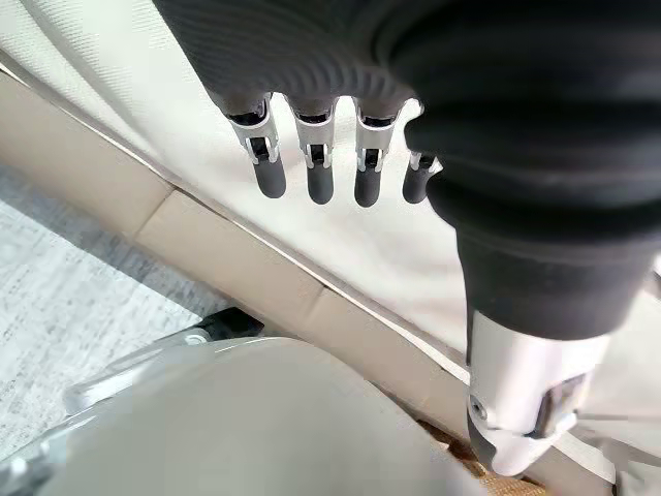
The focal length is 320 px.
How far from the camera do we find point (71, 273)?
529mm

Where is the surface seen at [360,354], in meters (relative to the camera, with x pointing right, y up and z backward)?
(0.032, -0.119, -0.435)

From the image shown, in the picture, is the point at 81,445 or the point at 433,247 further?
the point at 433,247

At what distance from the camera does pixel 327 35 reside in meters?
0.061

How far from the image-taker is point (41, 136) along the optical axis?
0.356 metres

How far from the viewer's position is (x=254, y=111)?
0.386ft

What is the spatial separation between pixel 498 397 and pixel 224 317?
1.841 ft

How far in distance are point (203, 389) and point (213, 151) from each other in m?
0.236

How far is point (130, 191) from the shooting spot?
1.238ft

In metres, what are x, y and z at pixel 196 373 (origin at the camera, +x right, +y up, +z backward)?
(-0.071, -0.054, -0.165)

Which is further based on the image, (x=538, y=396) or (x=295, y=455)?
(x=295, y=455)

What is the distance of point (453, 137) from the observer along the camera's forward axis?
52 millimetres

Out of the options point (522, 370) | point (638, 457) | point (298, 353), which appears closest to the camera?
point (522, 370)

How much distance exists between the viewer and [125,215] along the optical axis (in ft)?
1.250

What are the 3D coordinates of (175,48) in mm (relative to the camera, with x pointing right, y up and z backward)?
(-132, 178, -262)

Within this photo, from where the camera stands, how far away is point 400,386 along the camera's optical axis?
0.448m

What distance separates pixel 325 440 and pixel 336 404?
0.020m

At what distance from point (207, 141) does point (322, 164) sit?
0.631 ft

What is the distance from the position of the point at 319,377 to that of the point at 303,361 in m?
0.019

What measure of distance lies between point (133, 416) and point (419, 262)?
26.6cm

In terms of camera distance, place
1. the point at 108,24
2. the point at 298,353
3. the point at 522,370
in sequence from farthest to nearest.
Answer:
1. the point at 108,24
2. the point at 298,353
3. the point at 522,370

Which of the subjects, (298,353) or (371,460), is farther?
(298,353)

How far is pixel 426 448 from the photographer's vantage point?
0.120 metres
